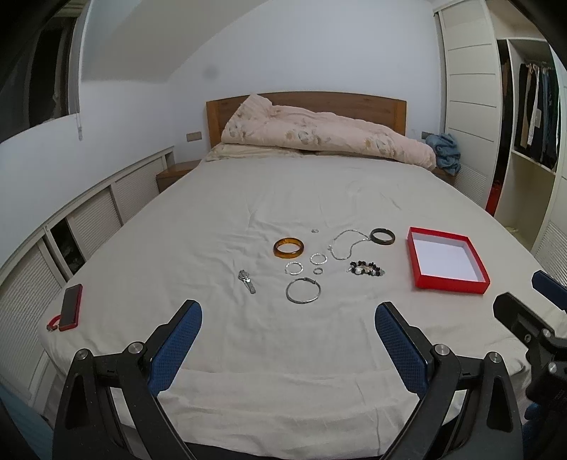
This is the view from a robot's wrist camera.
Along the camera's viewing axis, the spot at pixel (205, 143) is 1.864 m out.
The distance from the camera to the spot at pixel (290, 350) is 0.316 m.
Out of the spot at pixel (387, 276) and the spot at pixel (109, 197), closest to the camera is the spot at pixel (387, 276).
The distance between the lens and the spot at pixel (198, 140) is 1.844 m.
Between the spot at pixel (235, 250) and the spot at pixel (384, 70), the one closer to the camera is the spot at pixel (235, 250).
Measured point to point, the spot at pixel (205, 143) and the spot at pixel (235, 250) are 1.769 m apart.
